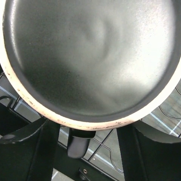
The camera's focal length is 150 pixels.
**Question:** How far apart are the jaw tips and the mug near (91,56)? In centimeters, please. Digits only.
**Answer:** 7.9

